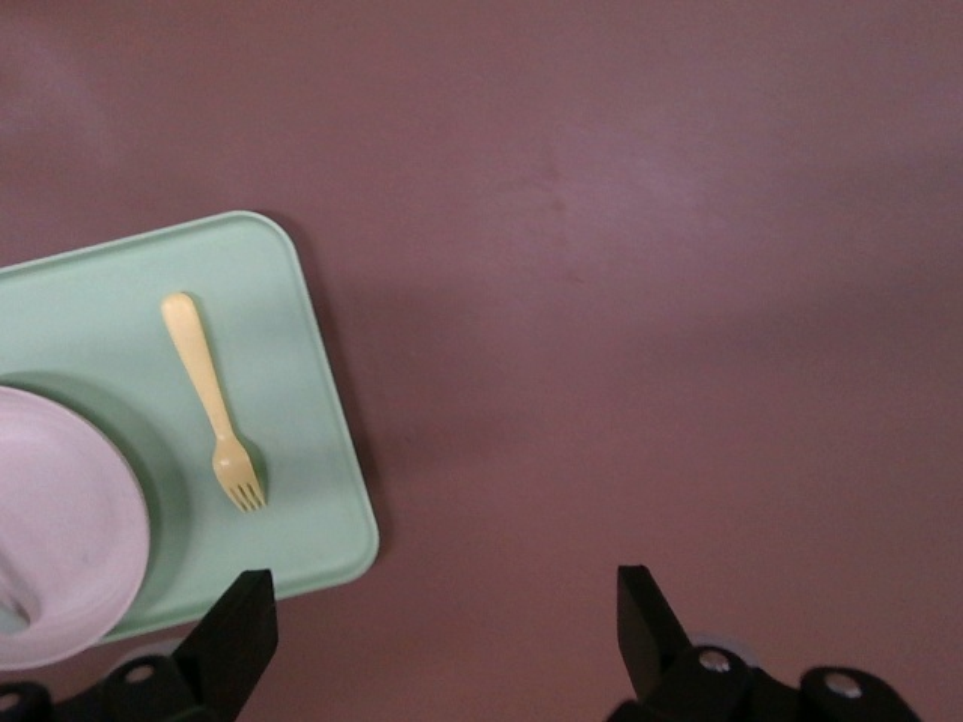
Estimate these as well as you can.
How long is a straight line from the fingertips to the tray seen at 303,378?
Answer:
I'd put it at 266 mm.
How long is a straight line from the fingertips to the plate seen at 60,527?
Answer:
I'd put it at 377 mm.
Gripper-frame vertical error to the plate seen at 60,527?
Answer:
You'd move 82 mm down.
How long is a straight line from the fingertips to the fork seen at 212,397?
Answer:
I'd put it at 292 mm.
